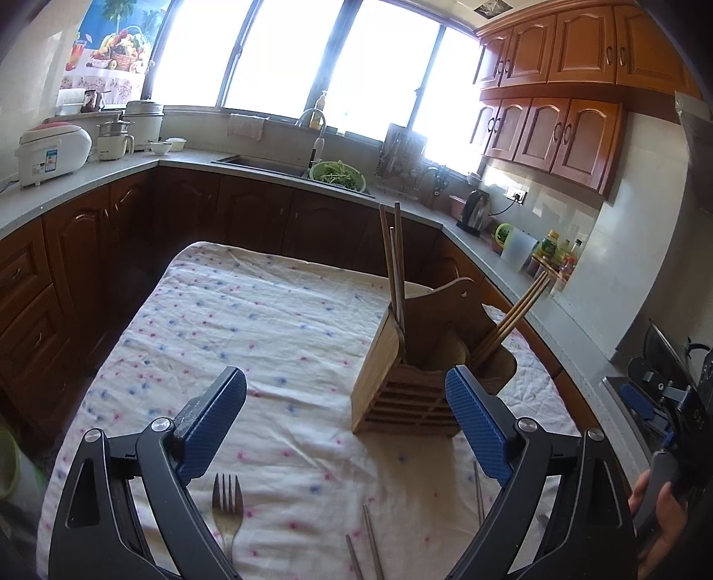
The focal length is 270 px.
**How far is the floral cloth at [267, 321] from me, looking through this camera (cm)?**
roughly 39.5 cm

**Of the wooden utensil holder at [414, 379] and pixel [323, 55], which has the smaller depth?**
the wooden utensil holder at [414, 379]

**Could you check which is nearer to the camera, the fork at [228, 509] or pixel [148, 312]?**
the fork at [228, 509]

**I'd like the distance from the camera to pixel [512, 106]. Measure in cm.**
roughly 107.8 cm

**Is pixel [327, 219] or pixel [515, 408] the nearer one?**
pixel [515, 408]

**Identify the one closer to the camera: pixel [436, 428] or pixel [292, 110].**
pixel [436, 428]

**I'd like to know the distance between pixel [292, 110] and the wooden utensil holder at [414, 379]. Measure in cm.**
roughly 187.5 cm

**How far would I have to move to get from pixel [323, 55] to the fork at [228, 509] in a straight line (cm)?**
roughly 209.9 cm

